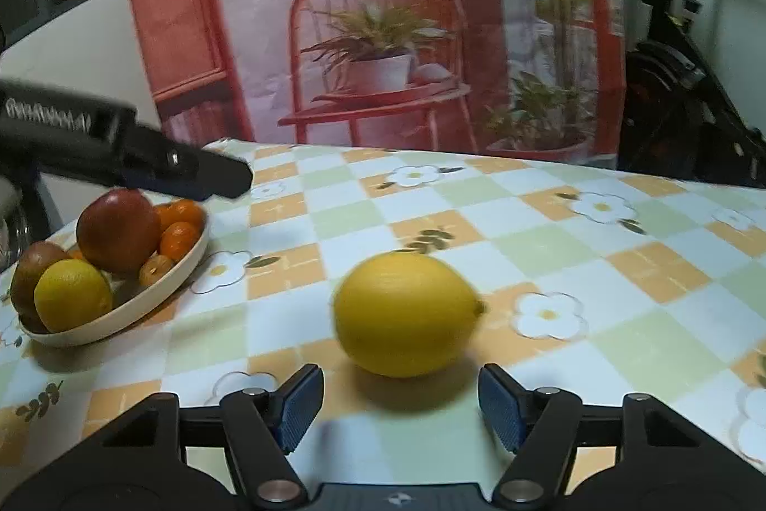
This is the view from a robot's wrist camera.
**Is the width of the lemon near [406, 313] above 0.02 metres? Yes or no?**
Yes.

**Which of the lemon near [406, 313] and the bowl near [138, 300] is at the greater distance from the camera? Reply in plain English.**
Of the pair the lemon near [406, 313] and the bowl near [138, 300], the one farther out is the bowl.

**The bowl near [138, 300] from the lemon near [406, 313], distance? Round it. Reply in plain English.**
As the crow flies, the bowl near [138, 300] to the lemon near [406, 313] is 19 centimetres.

